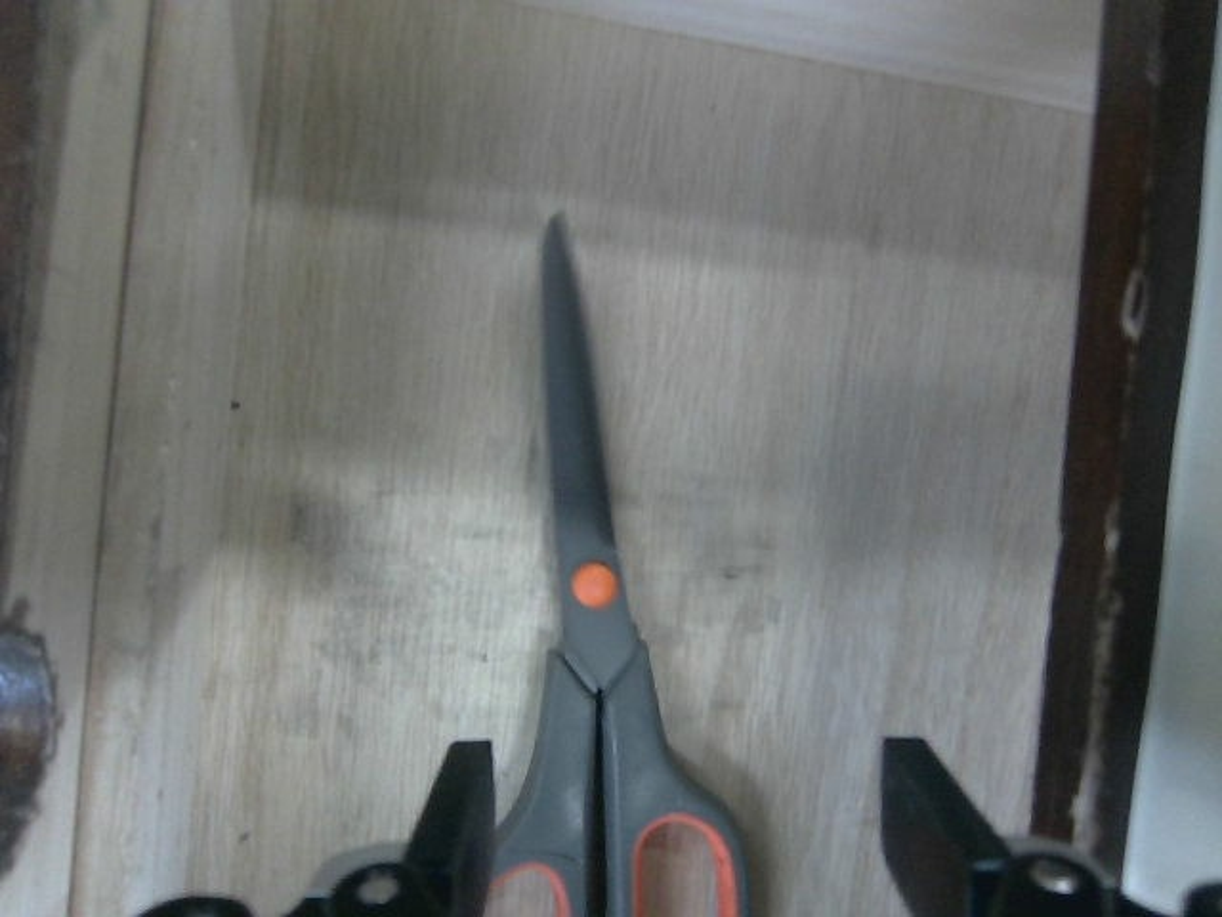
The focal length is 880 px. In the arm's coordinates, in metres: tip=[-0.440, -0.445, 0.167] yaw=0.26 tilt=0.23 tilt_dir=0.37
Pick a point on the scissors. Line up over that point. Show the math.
Scissors: at (604, 784)
Spot straight below the gripper: (631, 704)
Offset right in the picture ~ -0.006 m
Offset up in the picture ~ -0.019 m
Picture right, in the arm's axes = (cos(yaw), sin(yaw)) = (cos(0.26), sin(0.26)) = (0.966, 0.257)
Picture up, in the arm's axes = (-sin(yaw), cos(yaw)) = (-0.257, 0.966)
Move = offset right * picture right + offset up * picture up = -0.006 * (0.966, 0.257) + (-0.019) * (-0.257, 0.966) = (-0.001, -0.020) m
Target = tip + move = (-0.440, -0.445) + (-0.001, -0.020) = (-0.441, -0.465) m
Length of the move = sqrt((-0.001)**2 + (-0.020)**2) = 0.02002 m
Lined up before the move (within 0.02 m)? 0.02002 >= 0.02, so no
